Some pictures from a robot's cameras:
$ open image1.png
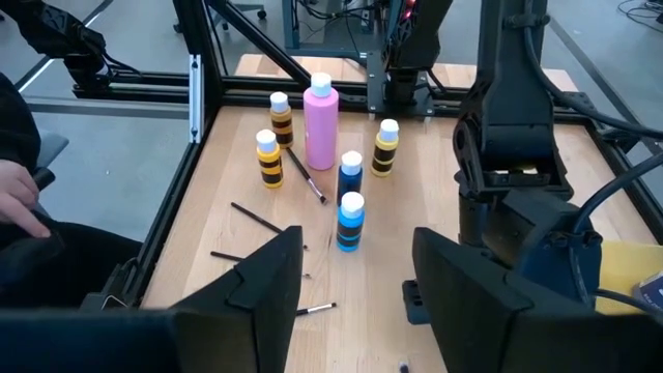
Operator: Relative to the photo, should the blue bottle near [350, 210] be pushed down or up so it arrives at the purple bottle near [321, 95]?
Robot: up
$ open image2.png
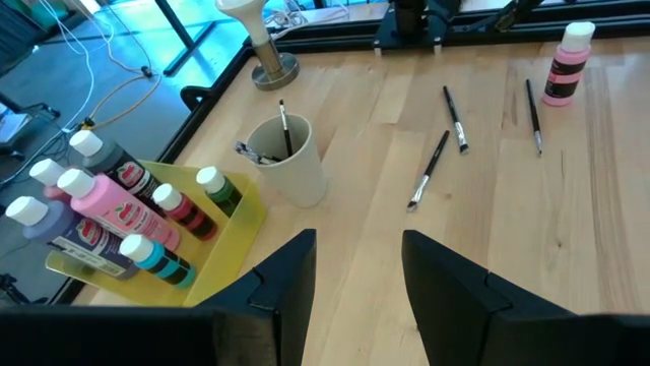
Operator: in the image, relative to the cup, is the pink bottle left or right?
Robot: right
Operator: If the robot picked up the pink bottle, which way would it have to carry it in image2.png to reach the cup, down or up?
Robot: down
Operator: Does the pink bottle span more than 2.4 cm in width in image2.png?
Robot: yes
